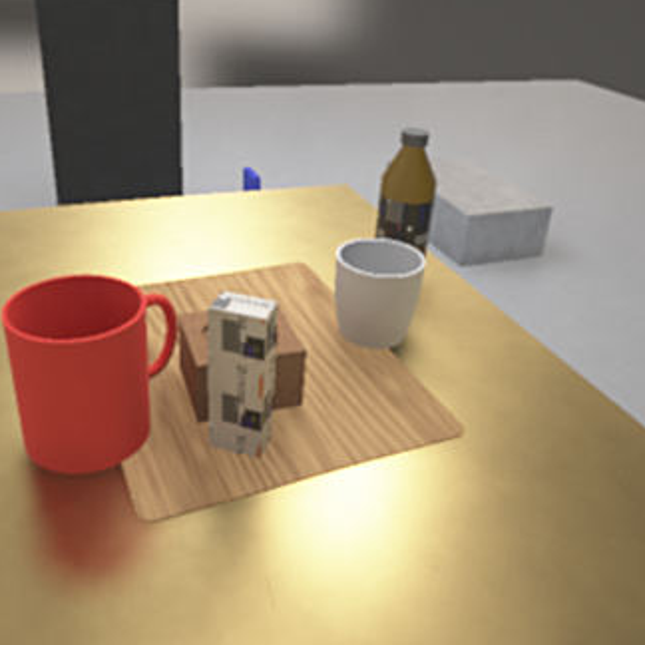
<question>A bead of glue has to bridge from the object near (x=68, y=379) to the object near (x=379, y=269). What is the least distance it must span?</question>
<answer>16.9 cm</answer>
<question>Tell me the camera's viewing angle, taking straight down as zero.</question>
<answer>59 deg</answer>
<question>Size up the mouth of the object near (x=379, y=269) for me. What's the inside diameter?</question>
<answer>8.2 cm</answer>
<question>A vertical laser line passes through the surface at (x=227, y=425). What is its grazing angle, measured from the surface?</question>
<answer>0 deg</answer>
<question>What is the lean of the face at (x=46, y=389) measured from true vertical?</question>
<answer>1 deg</answer>
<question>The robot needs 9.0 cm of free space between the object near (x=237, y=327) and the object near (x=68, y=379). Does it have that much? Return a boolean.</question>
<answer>False</answer>
